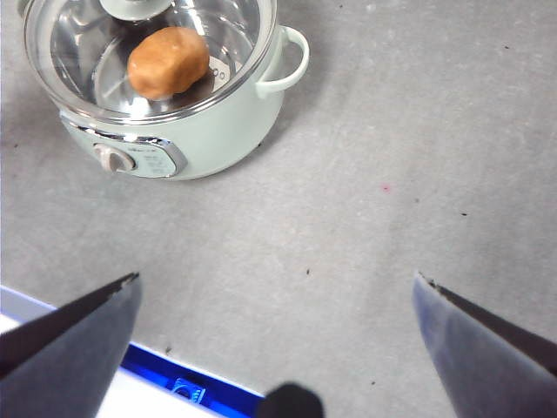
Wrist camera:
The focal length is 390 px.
Prompt: What translation, sideways and vertical only, points the jaws at the potato at (167, 62), in millimetres?
Response: Left 117 mm and up 65 mm

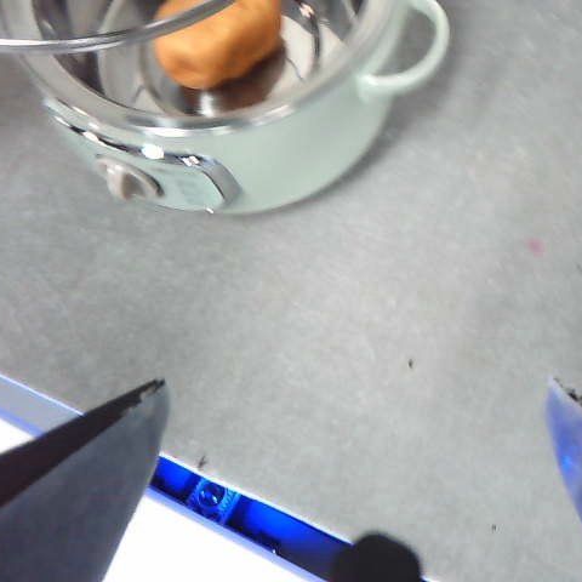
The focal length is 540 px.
Prompt: What translation, sideways and vertical only, points the jaws at the potato at (216, 39), in millimetres?
Response: Left 95 mm and up 93 mm

